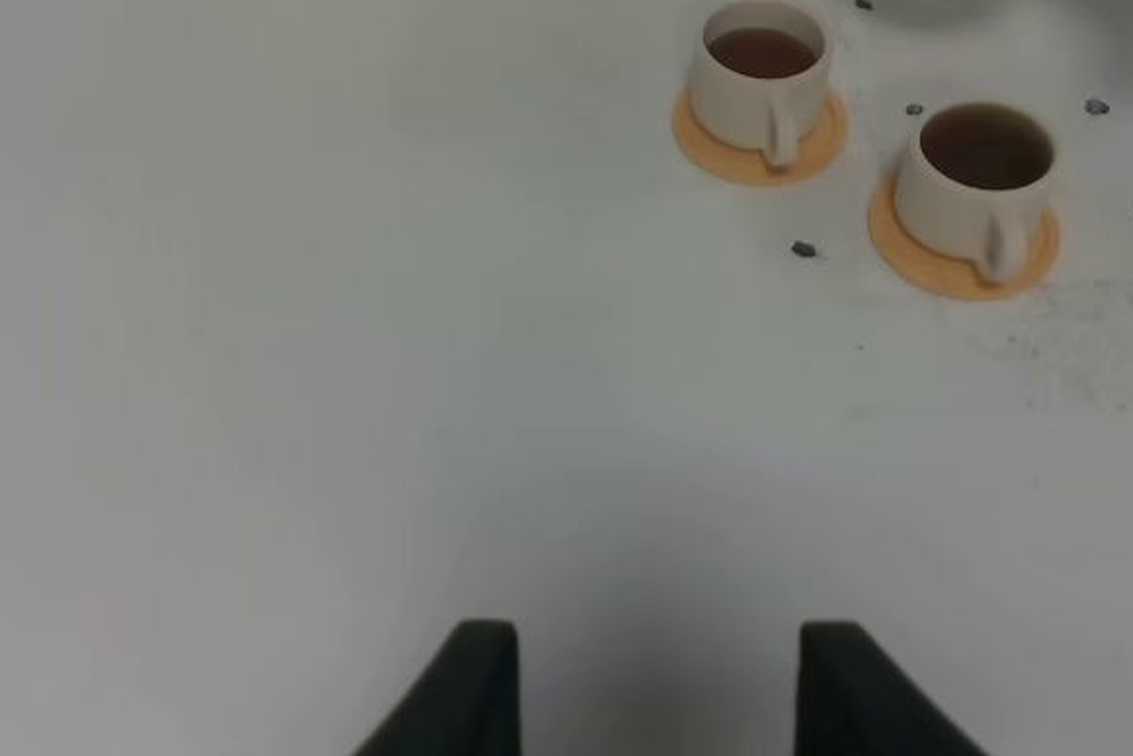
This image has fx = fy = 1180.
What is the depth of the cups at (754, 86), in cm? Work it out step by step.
Actual span ≈ 6.5 cm
Endpoints: (726, 143), (794, 7)
Span in the image = √((794 − 726)² + (143 − 7)²) = 152 px
Depth = focal length × actual span / span in the image = 1180 × 6.5 / 152 = 50.5 cm
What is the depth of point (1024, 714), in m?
0.369
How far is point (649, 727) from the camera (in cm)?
36.8
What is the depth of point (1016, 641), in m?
0.384
